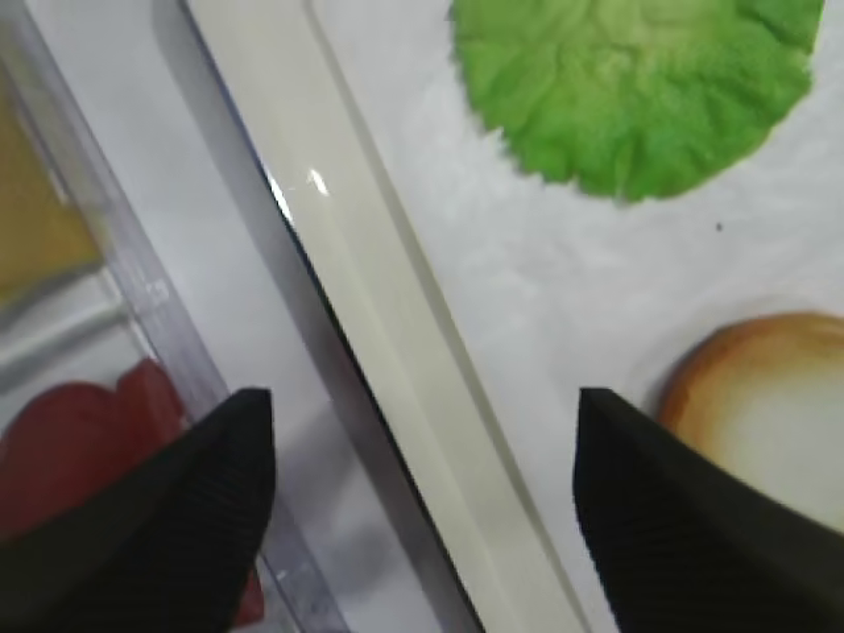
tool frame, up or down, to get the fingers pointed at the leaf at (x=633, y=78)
up
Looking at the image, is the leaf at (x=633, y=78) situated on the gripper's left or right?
right
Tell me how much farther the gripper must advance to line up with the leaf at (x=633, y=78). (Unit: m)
0.116
